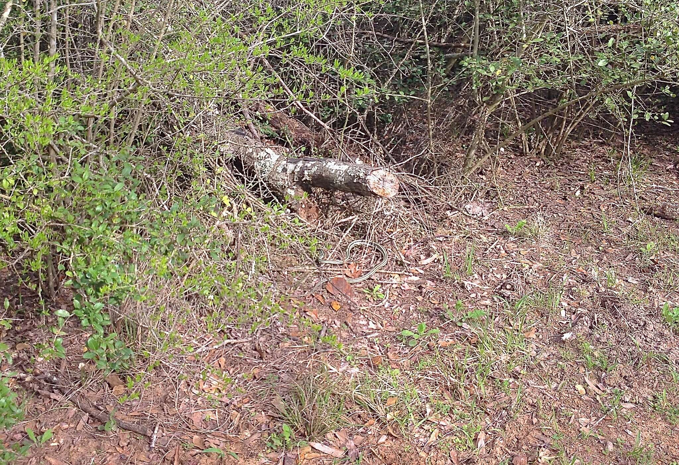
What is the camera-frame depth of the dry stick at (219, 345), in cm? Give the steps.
Opposite edges: (194, 351), (252, 338)
Physical span parallel to the image plane ≈ 36.5 cm
Span in pixels = sqrt((252 - 194)^2 + (351 - 338)^2) = 59 px
Focal length ≈ 570 px
Distance = focal length * physical span / span in pixels = 570 * 36.5 / 59 = 352.6 cm
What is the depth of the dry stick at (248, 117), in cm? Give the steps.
Opposite edges: (238, 95), (258, 141)
Physical span parallel to the image plane ≈ 41.3 cm
Span in pixels = sqrt((258 - 238)^2 + (141 - 95)^2) = 50 px
Distance = focal length * physical span / span in pixels = 570 * 41.3 / 50 = 470.8 cm
